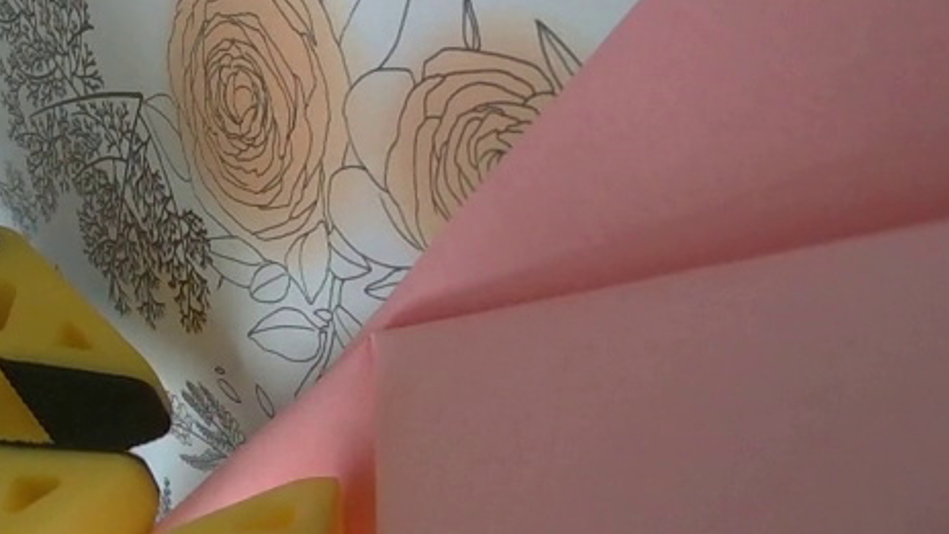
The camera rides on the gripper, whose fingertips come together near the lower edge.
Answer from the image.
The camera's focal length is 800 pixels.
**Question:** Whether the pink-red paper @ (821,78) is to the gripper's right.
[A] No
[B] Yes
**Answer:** B

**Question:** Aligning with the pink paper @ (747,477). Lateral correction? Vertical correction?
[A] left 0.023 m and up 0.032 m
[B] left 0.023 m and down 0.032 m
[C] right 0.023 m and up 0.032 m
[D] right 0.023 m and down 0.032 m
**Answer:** C

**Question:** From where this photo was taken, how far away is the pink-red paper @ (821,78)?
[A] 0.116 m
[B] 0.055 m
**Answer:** B

